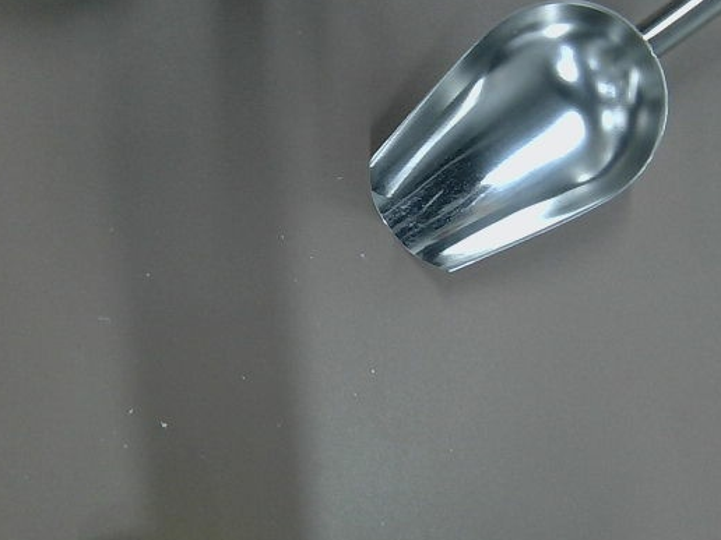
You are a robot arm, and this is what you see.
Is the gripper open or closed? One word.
Unclear
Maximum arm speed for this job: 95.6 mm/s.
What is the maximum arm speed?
95.6 mm/s
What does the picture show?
A shiny metal scoop with its handle running off the top right corner, over a plain grey-brown surface with small pale specks.
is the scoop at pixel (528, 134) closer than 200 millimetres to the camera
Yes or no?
no
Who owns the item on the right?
Can't tell from the photo.
